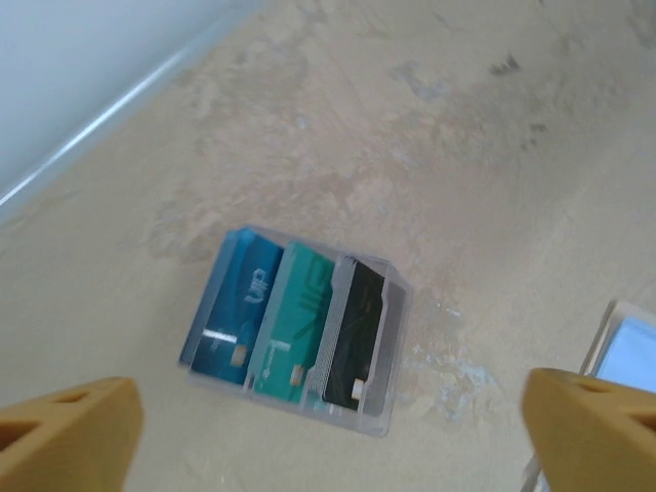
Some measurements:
Question: Please tell me the depth of the fanned credit cards at (292, 328) as seen from the camera.
Answer: 9.6 inches

Question: the depth at the surface at (468, 34)?
Answer: 15.6 inches

Question: Of the two, the surface at (197, 42) and the surface at (381, 359), which one is farther back?
Answer: the surface at (197, 42)

Question: Distance of the surface at (229, 124) from the lens?
Answer: 15.1 inches

